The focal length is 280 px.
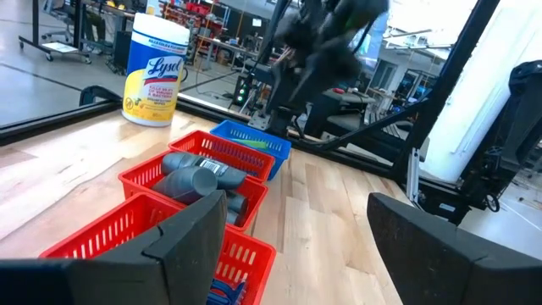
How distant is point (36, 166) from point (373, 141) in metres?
0.857

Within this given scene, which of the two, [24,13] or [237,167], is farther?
[24,13]

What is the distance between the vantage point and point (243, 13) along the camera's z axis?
3769 millimetres

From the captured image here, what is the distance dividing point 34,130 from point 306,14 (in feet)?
1.547

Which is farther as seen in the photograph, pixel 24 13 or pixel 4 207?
pixel 24 13

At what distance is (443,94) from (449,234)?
0.767 meters

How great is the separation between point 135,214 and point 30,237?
0.359 feet

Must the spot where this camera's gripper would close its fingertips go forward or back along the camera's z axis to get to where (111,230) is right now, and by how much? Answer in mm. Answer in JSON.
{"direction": "forward", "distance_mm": 136}

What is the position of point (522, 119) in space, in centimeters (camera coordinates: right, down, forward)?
(64.9, -9.3, 70.5)

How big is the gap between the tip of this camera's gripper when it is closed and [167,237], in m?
0.056

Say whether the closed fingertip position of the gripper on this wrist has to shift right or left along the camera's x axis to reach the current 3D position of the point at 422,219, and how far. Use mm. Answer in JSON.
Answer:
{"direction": "right", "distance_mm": 33}

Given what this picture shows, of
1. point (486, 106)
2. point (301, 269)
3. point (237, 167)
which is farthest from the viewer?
point (486, 106)

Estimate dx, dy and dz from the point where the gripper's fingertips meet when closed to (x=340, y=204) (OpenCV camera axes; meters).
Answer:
(0.123, 0.079, 0.435)

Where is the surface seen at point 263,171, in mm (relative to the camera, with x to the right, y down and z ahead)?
(-16, 28, 462)

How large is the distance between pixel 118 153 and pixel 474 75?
332.4cm

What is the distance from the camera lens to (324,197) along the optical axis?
549 millimetres

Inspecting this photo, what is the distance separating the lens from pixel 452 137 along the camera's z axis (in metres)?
2.931

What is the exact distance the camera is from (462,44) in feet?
2.176

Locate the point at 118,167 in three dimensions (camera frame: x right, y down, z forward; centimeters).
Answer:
(-24.2, 1.9, 42.6)

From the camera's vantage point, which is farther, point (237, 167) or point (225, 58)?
point (225, 58)

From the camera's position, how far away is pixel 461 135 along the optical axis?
2884 mm

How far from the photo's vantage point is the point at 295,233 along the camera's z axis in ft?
1.378

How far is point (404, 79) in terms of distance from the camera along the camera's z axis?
11.099 feet

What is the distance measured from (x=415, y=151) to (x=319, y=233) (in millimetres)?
461

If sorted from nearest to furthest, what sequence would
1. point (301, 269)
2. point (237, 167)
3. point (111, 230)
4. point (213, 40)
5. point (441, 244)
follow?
point (441, 244) → point (111, 230) → point (301, 269) → point (237, 167) → point (213, 40)

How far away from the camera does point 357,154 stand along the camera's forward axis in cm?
82.1

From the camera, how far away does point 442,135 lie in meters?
2.975
